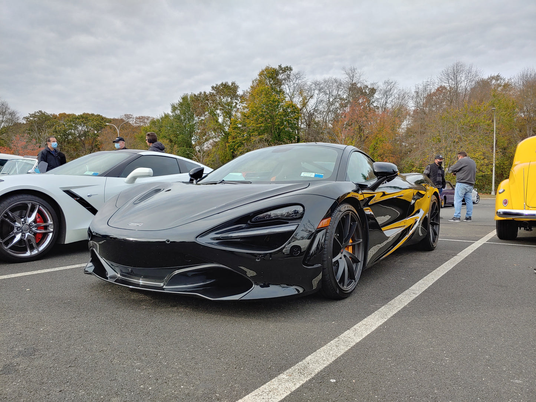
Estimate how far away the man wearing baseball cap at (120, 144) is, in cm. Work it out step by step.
Edge pixels: (118, 136), (124, 149)
Actual size ≈ 30.5 cm
Size in pixels = sqrt((124 - 118)^2 + (149 - 136)^2) = 14 px
Focal length ≈ 380 px
Depth = focal length * actual size / size in pixels = 380 * 30.5 / 14 = 827.9 cm
